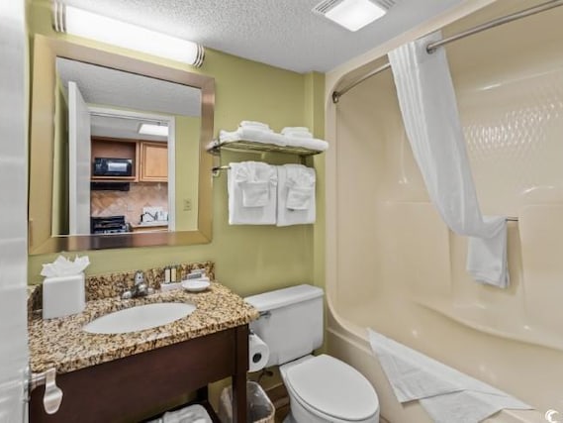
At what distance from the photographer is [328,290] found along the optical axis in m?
2.14

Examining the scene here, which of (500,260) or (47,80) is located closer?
(47,80)

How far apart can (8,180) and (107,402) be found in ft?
2.97

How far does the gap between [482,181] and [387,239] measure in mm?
785

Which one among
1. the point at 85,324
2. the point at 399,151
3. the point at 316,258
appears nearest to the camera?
the point at 85,324

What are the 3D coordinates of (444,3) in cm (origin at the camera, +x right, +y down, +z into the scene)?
(75, -95, 138)

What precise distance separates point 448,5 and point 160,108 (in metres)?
1.50

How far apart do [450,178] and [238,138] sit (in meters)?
1.06

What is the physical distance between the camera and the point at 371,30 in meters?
1.61

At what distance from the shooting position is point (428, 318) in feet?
7.35

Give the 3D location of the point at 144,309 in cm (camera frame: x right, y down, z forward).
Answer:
(-64, 46, 143)

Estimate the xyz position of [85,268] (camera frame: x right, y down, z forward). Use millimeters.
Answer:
(-919, 270, 1445)

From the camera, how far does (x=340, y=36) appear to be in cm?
167

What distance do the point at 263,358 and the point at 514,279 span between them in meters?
1.65

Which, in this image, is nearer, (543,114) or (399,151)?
(543,114)

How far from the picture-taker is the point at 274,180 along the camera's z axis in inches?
72.0

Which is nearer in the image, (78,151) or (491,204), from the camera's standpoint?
(78,151)

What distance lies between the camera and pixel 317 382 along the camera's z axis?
5.03ft

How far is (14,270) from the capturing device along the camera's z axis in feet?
1.55

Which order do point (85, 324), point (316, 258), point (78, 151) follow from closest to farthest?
point (85, 324)
point (78, 151)
point (316, 258)

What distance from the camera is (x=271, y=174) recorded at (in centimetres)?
181

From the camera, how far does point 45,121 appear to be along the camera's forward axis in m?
1.36

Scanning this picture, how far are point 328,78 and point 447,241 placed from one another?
1438mm
